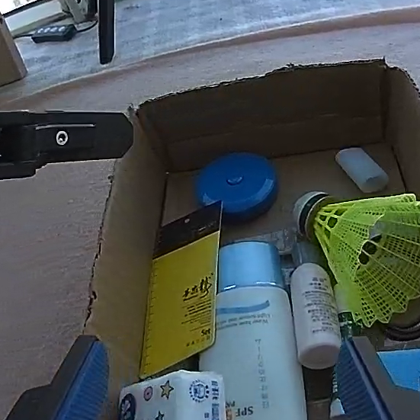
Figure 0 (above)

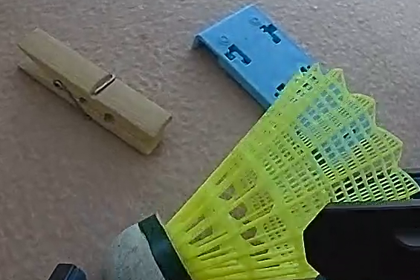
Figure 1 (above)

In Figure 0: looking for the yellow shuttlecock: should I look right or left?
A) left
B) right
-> B) right
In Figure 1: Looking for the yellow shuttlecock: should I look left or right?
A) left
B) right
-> B) right
